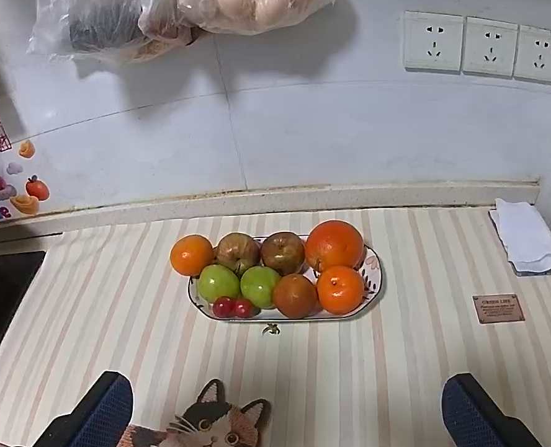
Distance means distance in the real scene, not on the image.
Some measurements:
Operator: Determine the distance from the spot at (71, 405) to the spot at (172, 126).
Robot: 43.9 cm
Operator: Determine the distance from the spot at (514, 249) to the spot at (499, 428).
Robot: 53.4 cm
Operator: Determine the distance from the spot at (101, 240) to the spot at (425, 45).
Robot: 64.1 cm
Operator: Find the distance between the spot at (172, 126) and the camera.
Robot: 58.1 cm
